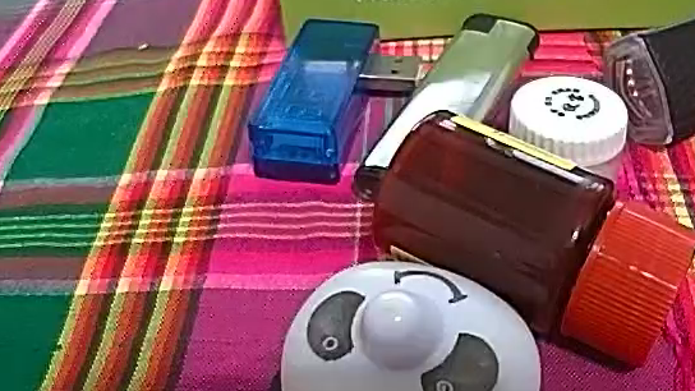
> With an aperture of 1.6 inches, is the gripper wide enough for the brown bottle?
yes
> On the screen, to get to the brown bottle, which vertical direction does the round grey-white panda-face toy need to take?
up
